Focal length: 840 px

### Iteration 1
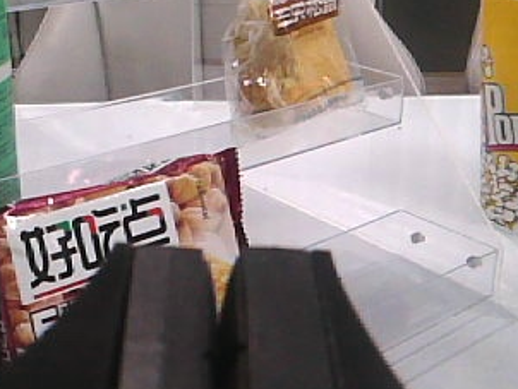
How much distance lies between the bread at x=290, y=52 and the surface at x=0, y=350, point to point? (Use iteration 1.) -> 24.7 cm

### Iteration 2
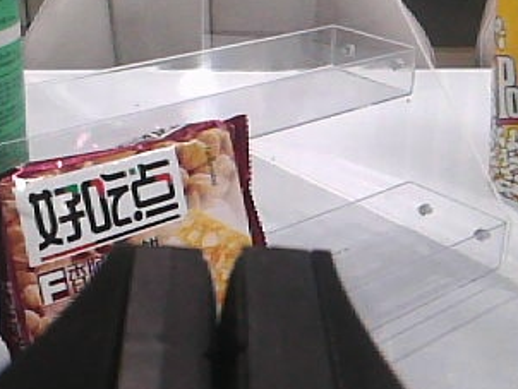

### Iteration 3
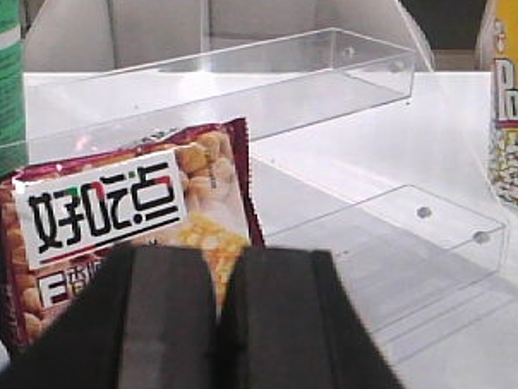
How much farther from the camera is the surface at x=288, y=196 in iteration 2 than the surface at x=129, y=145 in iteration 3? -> 24.6 cm
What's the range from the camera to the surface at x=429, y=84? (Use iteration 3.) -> 90.8 cm
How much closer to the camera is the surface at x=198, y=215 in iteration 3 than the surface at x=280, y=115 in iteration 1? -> 10.3 cm
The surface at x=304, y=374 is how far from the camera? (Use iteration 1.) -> 8.7 cm
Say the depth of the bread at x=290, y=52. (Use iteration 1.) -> 50.3 cm
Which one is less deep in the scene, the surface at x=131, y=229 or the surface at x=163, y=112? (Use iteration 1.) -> the surface at x=131, y=229
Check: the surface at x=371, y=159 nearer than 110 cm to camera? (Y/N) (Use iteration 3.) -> Y
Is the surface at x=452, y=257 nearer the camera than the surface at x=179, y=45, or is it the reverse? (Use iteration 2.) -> the surface at x=452, y=257
